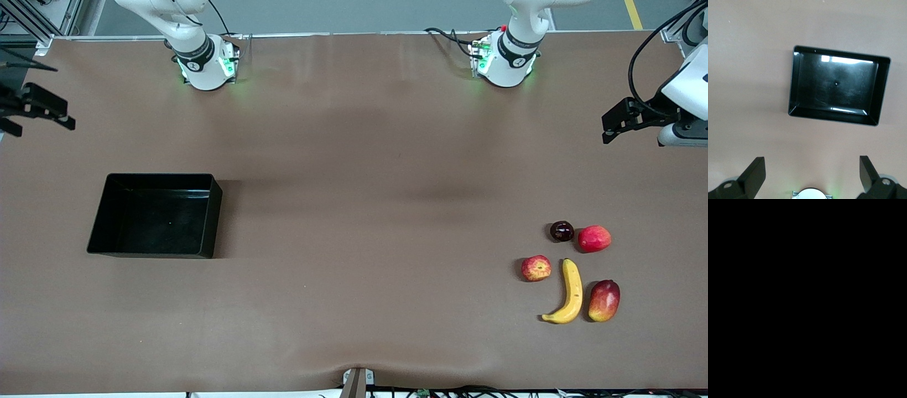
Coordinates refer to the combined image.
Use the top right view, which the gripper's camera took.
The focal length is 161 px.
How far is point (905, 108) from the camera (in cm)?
64.6
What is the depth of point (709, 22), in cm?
60.2
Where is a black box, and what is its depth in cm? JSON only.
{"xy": [795, 83], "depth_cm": 61.0}
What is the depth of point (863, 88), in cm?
63.6
